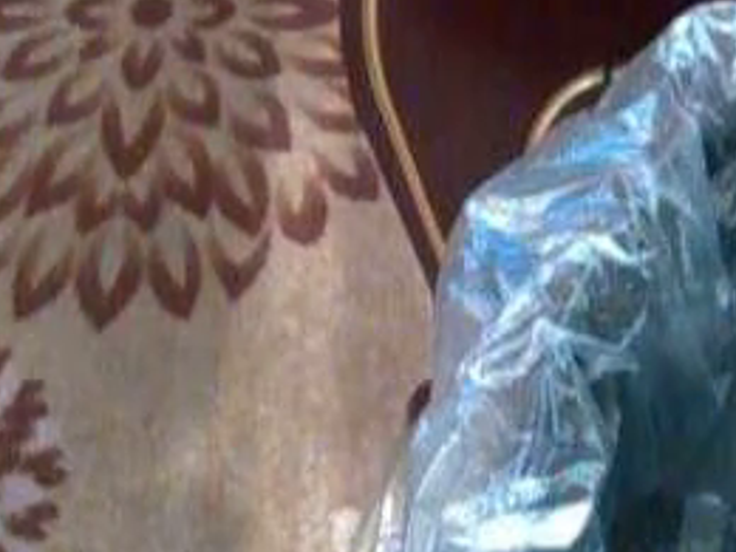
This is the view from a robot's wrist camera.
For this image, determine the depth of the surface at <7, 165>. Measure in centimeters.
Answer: Approx. 84.9cm
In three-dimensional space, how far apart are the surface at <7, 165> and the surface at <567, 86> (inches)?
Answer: Approx. 23.8in
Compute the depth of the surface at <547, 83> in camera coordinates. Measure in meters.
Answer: Approx. 0.403m
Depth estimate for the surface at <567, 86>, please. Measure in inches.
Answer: Approx. 15.9in
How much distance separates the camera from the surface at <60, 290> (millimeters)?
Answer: Approx. 781mm
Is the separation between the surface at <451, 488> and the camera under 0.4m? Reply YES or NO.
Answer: YES
